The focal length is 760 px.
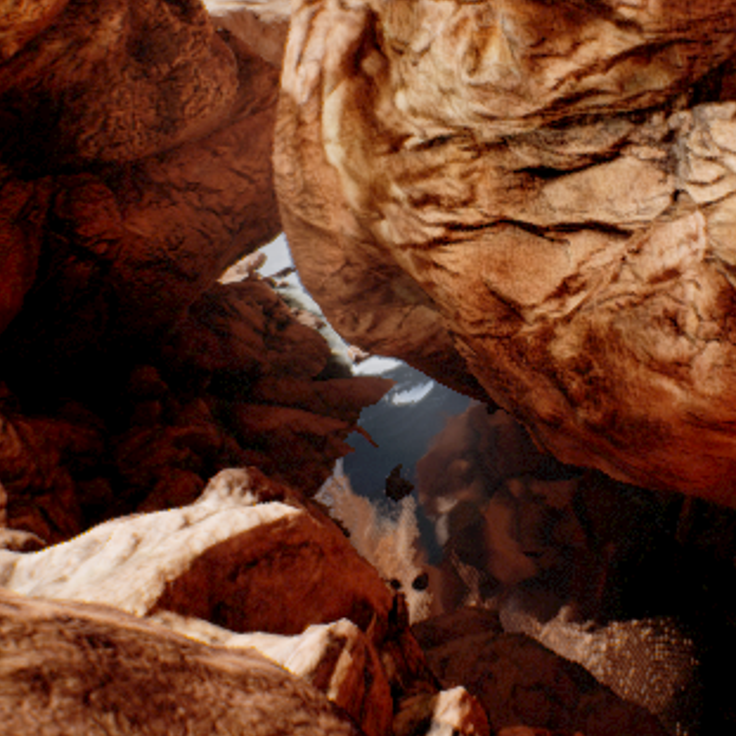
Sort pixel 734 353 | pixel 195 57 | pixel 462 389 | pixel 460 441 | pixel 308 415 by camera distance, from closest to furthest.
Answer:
1. pixel 734 353
2. pixel 462 389
3. pixel 195 57
4. pixel 460 441
5. pixel 308 415

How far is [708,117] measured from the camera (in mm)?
14492

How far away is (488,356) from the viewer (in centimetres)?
1929

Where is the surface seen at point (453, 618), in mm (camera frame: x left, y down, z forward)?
(-3639, 9881, 31554)

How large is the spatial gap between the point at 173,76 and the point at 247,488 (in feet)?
79.8

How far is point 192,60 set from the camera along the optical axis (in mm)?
32816

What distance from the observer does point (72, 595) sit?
11.9 m

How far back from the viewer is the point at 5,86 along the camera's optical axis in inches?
1207

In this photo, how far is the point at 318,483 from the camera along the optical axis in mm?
44020

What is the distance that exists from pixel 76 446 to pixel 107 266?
820 cm

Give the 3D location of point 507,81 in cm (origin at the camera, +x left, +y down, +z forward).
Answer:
(-328, -674, 1689)

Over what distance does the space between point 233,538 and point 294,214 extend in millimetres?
11875

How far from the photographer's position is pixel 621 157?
605 inches

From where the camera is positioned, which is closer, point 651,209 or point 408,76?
point 651,209

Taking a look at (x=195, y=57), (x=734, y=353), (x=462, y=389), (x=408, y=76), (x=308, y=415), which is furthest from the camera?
(x=308, y=415)

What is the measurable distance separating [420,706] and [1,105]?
2857cm

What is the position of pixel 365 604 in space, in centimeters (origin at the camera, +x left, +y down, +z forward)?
(-9, 421, 1457)

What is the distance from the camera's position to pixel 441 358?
25.0 metres

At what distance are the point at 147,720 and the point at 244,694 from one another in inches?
37.4

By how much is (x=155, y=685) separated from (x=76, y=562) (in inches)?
324

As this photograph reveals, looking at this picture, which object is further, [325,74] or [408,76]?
[325,74]

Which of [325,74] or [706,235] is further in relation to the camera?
[325,74]

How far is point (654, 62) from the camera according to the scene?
15.2 meters
